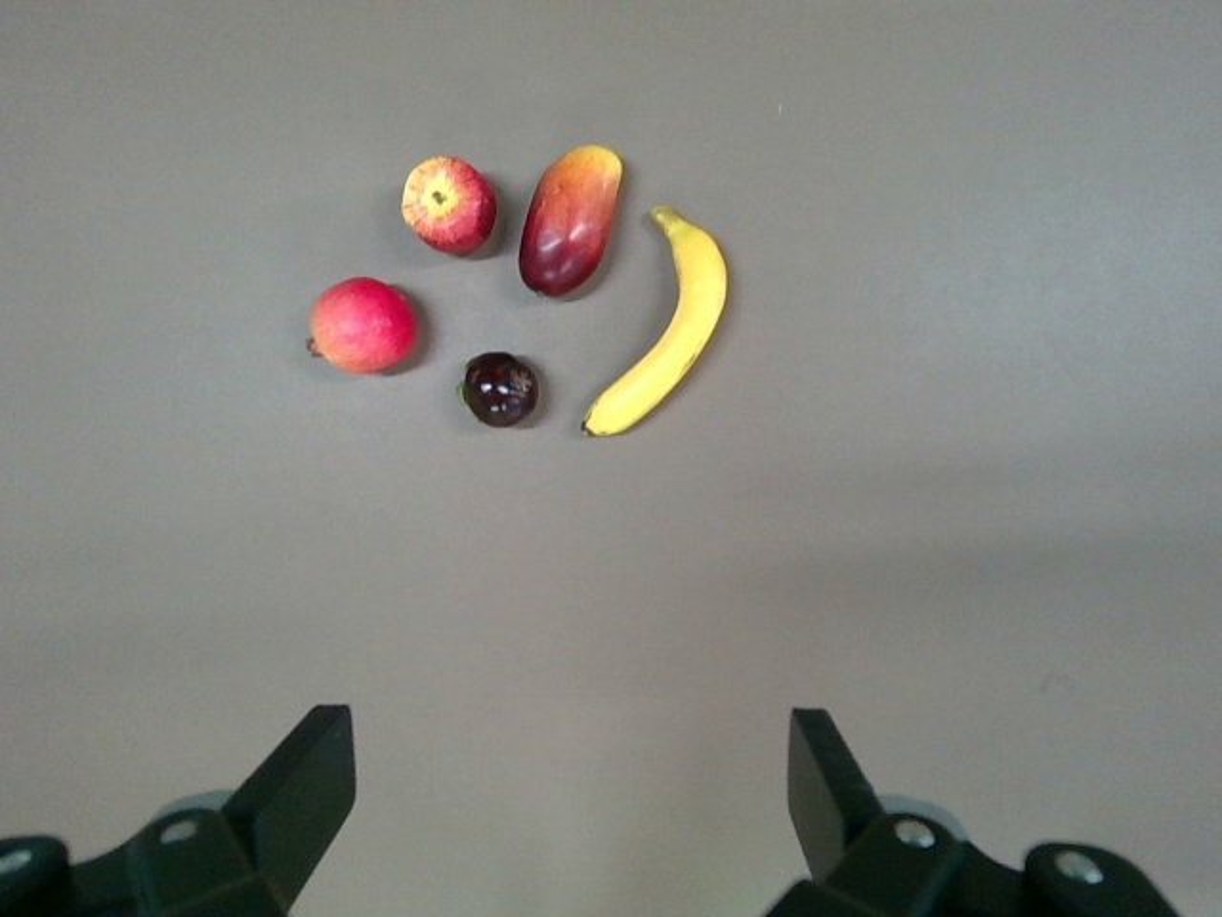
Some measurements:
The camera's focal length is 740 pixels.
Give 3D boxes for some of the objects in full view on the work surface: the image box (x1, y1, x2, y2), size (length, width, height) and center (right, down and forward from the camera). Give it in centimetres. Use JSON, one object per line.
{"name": "red apple", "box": [307, 277, 416, 374], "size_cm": [7.3, 7.0, 6.7], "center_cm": [-19.2, -10.5, 59.7]}

